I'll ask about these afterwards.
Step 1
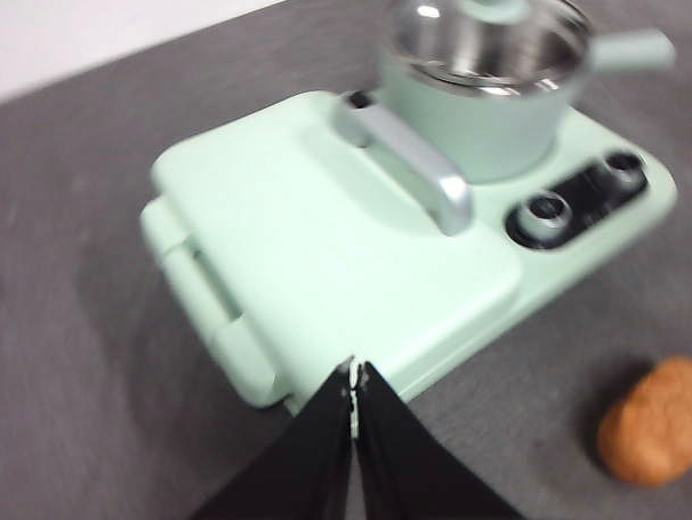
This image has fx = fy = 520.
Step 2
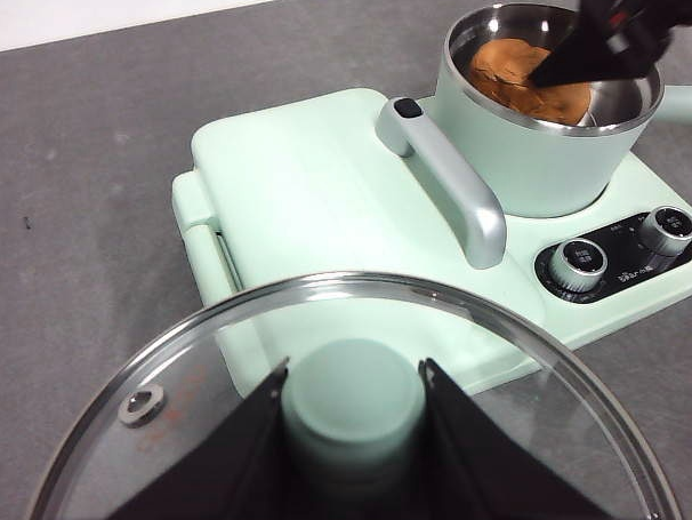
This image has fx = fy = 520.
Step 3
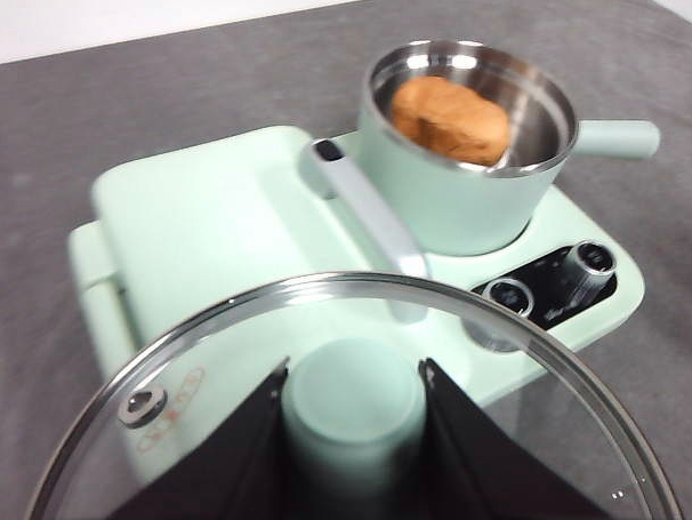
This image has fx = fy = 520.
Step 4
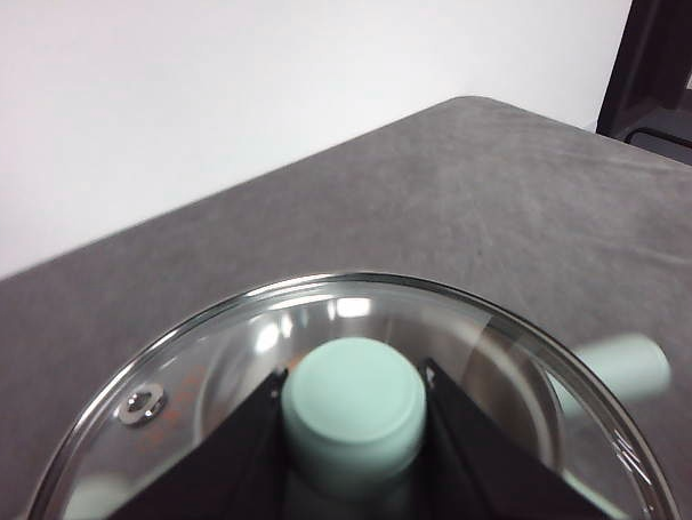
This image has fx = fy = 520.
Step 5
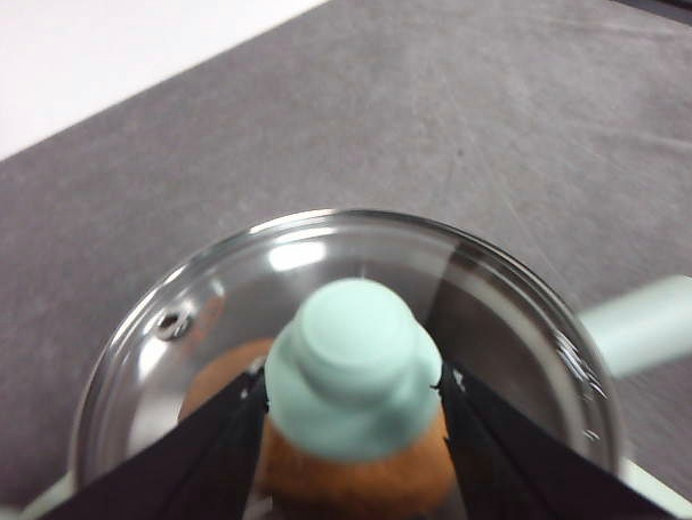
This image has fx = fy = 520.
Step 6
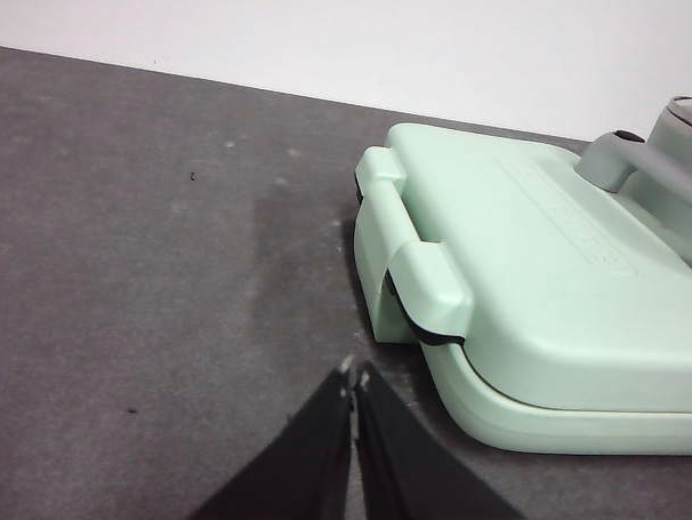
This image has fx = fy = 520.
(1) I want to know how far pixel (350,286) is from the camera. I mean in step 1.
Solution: 32.0 cm
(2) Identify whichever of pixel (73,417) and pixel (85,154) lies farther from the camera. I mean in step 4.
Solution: pixel (85,154)
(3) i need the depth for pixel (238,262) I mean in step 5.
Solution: 19.7 cm
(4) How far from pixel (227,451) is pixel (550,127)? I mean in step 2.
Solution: 31.0 cm
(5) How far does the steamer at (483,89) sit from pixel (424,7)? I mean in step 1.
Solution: 12.7 cm
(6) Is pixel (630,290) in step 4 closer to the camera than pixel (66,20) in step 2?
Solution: yes
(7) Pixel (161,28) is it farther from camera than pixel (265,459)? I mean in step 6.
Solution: yes
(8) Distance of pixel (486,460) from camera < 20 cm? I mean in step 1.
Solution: no
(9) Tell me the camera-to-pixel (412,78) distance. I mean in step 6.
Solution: 70.9 cm
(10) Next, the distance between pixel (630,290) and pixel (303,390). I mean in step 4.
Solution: 48.4 cm
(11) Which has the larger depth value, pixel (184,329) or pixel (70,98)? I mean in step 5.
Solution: pixel (70,98)
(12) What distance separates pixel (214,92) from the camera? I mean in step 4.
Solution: 57.4 cm
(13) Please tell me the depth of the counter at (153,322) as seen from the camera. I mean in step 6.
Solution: 29.1 cm
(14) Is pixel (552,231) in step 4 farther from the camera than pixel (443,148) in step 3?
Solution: yes
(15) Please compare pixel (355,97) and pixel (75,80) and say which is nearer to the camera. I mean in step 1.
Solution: pixel (355,97)
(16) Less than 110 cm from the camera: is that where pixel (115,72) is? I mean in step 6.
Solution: yes
